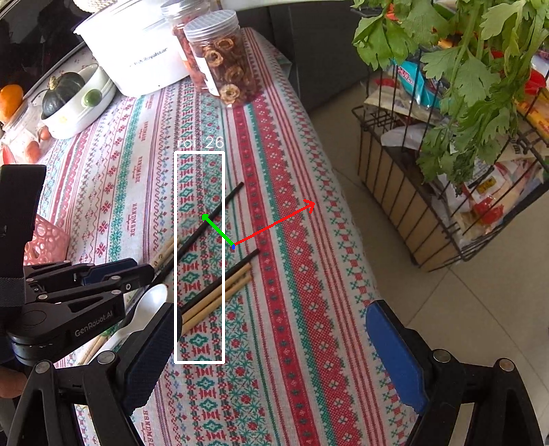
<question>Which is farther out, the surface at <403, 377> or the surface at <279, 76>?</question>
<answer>the surface at <279, 76></answer>
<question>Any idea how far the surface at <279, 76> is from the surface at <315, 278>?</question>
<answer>0.29 m</answer>
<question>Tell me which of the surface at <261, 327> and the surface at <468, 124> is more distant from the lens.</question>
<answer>the surface at <261, 327></answer>
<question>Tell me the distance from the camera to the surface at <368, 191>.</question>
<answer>0.57 m</answer>
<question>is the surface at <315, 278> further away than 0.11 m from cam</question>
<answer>yes</answer>
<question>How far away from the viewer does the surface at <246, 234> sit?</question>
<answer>0.22 m</answer>
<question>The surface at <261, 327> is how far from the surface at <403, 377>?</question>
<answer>0.13 m</answer>
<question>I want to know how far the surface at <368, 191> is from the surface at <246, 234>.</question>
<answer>0.44 m</answer>
